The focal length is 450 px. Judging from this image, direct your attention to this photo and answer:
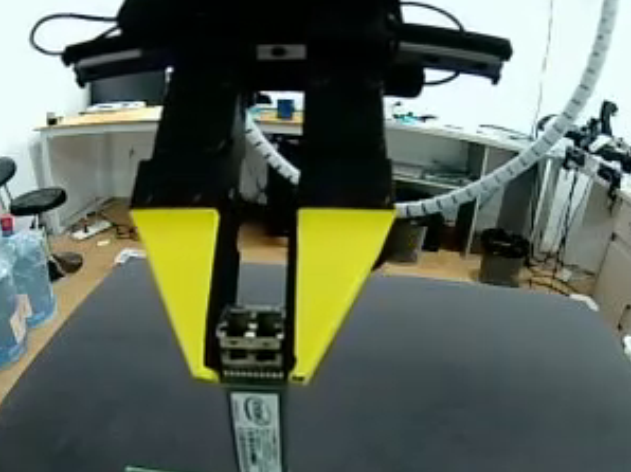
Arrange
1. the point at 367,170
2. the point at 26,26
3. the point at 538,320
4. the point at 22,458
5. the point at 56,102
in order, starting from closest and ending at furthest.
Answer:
the point at 367,170 < the point at 22,458 < the point at 538,320 < the point at 26,26 < the point at 56,102

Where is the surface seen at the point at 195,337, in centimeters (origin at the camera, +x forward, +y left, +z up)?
(10.1, 2.8, -2.4)

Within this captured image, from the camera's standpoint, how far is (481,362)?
425 millimetres

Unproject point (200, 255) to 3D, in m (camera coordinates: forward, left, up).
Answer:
(0.104, 0.027, -0.004)

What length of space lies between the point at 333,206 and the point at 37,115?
289.9 cm

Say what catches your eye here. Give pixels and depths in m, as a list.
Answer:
- optical module (259, 430): 0.110 m

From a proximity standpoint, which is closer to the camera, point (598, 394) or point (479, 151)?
point (598, 394)

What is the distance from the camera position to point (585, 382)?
0.405 metres

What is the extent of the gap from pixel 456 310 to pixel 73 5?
10.261 ft

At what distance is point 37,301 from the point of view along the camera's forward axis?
163.3 cm

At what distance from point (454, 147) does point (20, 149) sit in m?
2.597

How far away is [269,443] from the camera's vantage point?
0.364 feet

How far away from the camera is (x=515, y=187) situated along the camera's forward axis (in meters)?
2.597

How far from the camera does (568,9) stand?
2.285m

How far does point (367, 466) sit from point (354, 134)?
26.8 centimetres

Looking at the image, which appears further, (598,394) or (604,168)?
(604,168)

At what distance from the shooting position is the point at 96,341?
0.409 meters

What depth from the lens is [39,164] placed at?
239.4cm
